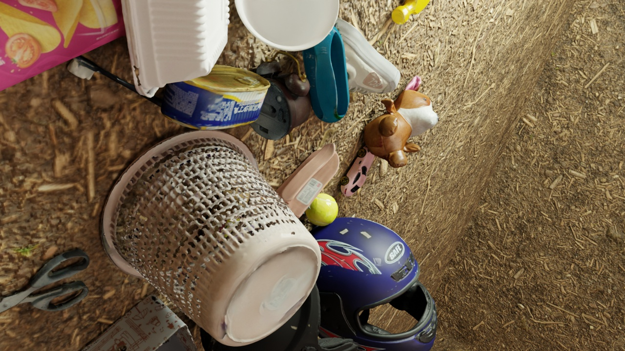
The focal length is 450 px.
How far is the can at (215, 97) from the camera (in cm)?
50.9
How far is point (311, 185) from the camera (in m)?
0.763
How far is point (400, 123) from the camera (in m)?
0.893
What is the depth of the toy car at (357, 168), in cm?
98.7
